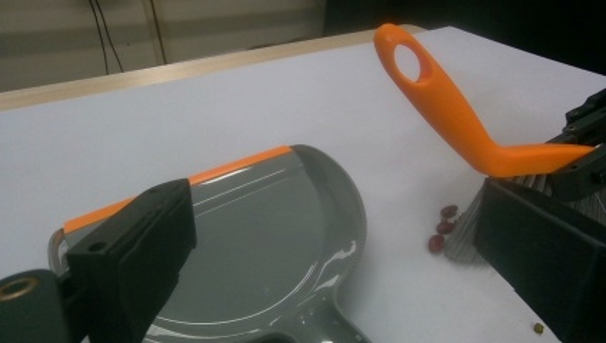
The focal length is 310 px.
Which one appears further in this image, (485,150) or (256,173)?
(256,173)

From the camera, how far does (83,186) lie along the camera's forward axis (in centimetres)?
23.4

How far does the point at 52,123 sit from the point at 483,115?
18.00 inches

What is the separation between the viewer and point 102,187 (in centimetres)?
23.4

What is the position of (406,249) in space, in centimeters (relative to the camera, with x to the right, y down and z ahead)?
(7.0, 5.3, 21.1)

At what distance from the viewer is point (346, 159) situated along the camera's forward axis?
0.282 m

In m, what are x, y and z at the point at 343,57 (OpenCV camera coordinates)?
(0.061, -0.172, 0.468)

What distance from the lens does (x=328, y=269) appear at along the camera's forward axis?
19.5 centimetres

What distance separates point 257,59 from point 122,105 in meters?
0.230

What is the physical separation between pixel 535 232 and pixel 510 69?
53.6cm

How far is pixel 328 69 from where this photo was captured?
433 millimetres

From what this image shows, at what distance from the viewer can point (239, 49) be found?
1.542 meters

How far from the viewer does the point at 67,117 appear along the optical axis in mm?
299

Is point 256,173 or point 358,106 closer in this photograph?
point 256,173

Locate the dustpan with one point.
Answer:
(286, 236)

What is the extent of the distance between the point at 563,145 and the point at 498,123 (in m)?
0.172

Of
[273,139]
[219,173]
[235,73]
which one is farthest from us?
[235,73]

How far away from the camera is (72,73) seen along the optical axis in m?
1.144
